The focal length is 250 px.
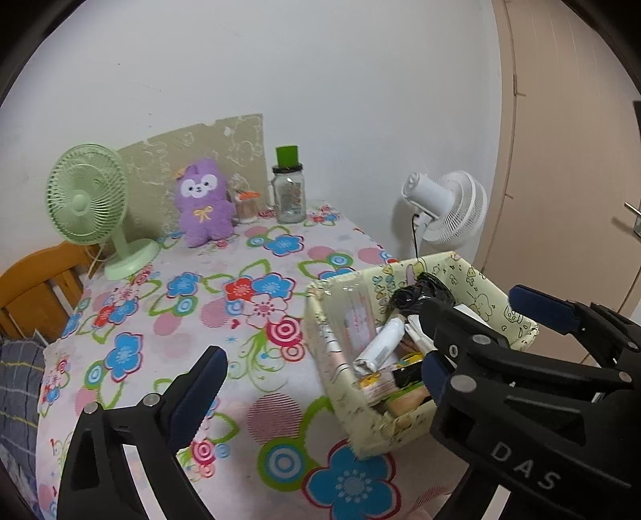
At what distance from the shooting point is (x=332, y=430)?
21.0cm

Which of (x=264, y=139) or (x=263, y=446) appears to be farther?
(x=264, y=139)

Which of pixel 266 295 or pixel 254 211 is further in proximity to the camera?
pixel 254 211

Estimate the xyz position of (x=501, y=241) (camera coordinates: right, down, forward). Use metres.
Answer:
(0.886, -0.189, 0.981)

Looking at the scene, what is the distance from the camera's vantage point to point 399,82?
1.913 ft

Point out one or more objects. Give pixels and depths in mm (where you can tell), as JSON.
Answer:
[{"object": "white floor fan", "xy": [445, 208], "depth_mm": 688}, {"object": "pale yellow patterned box", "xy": [517, 312]}, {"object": "green lid", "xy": [287, 157], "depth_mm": 507}, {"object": "wooden chair", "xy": [36, 284]}, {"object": "green desk fan", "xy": [90, 200]}, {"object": "flowered table", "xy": [248, 320], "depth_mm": 335}]

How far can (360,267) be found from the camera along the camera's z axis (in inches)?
16.98

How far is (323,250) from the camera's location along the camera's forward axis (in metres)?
0.482

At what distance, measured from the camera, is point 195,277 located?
422 millimetres

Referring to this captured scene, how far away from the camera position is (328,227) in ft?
1.853

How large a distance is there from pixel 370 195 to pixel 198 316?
0.670 meters

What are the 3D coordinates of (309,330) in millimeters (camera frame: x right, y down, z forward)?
(-14, 52, 248)

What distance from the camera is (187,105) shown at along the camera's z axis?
0.436 meters

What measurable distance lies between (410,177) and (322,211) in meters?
0.318

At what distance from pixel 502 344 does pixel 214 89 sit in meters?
0.714

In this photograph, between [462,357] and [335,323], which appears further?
[335,323]

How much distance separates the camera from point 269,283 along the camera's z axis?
15.88 inches

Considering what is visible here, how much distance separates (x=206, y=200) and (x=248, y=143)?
20.4cm
